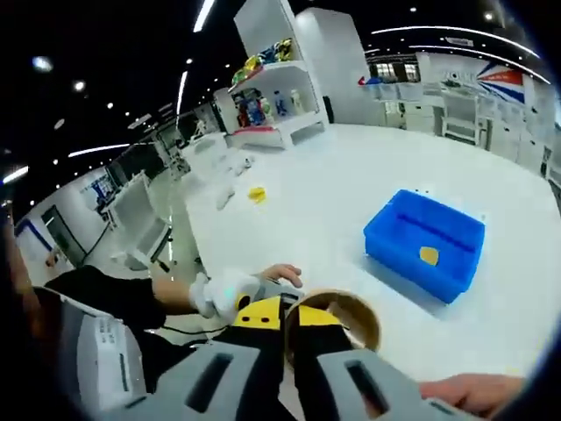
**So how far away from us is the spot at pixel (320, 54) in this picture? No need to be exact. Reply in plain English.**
The spot at pixel (320, 54) lies at roughly 203 cm from the camera.

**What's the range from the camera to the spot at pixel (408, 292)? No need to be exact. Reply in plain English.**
The estimated depth of the spot at pixel (408, 292) from the camera is 26 cm.

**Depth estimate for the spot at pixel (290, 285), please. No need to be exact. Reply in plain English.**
Seen from the camera, the spot at pixel (290, 285) lies at a depth of 36 cm.

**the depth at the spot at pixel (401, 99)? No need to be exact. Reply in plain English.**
The distance between the lens and the spot at pixel (401, 99) is 179 cm.

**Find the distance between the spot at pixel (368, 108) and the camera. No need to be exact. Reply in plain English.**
In this image, the depth of the spot at pixel (368, 108) is roughly 226 cm.

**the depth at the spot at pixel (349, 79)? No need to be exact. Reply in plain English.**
The z-distance from the camera to the spot at pixel (349, 79) is 227 cm.

